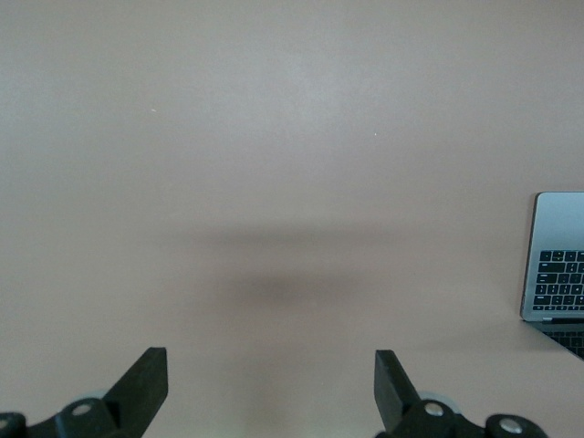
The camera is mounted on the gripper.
The distance from the camera to pixel 515,48 is 0.50 m.
The distance from the camera to pixel 234,303 is 0.58 m.
The distance from the camera to pixel 565,247 is 0.55 m.
The distance from the camera to pixel 541,234 is 0.54 m.
The distance from the camera to pixel 260,403 is 0.61 m.
The distance from the camera to pixel 499,324 is 0.58 m.
Pixel 325,121 sits 0.52 m from the camera.
Measured in 3D, the distance from pixel 515,48 to pixel 499,324 is 0.42 m.
